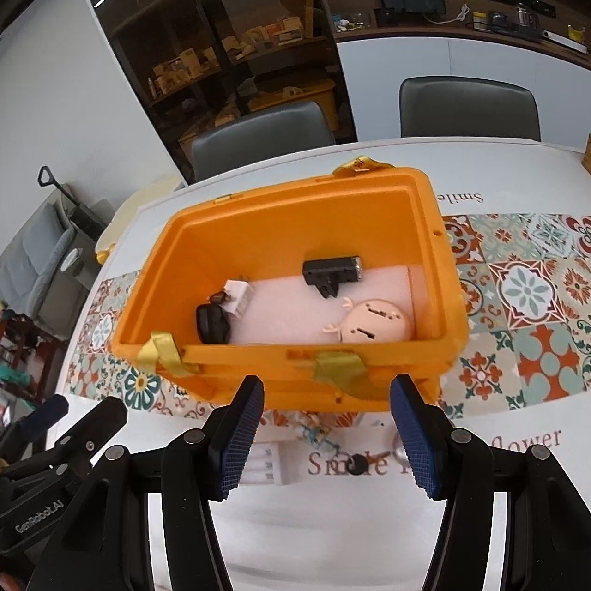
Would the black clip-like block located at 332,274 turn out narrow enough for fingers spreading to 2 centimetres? No.
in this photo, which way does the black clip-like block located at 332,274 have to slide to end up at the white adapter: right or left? left
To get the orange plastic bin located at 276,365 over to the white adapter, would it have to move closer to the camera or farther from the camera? farther
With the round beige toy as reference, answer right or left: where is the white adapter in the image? left
